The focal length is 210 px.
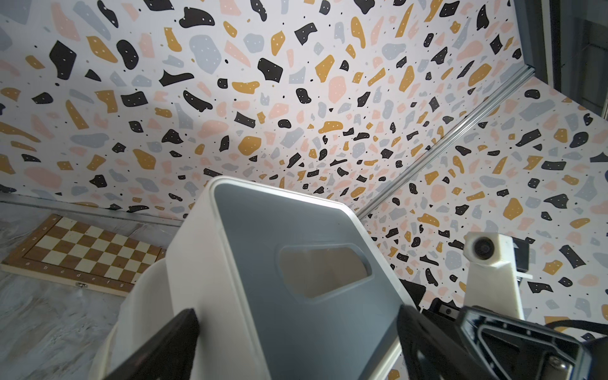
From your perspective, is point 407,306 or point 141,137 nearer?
point 407,306

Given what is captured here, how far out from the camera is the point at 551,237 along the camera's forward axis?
570 millimetres

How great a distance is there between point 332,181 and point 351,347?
68.4 cm

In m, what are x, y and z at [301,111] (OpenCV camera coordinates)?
(0.002, -0.209, 0.554)

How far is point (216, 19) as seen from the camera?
0.373 metres

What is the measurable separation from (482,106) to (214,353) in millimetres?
971

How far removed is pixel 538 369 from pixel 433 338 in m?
0.135

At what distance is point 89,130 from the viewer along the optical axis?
0.439 metres

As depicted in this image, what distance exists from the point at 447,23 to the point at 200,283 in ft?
2.304

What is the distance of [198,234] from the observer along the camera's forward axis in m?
0.115

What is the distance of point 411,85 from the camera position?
1.950 ft

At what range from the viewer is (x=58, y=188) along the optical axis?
510 millimetres

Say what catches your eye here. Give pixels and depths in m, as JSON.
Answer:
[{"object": "wooden chessboard", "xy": [89, 253], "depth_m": 0.467}]

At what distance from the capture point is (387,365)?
14.1 cm

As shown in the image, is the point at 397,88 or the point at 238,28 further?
the point at 397,88

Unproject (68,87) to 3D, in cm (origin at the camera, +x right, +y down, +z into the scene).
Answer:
(-41.1, -18.5, 37.9)

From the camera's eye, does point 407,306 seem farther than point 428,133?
No

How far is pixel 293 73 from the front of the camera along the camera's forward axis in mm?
480
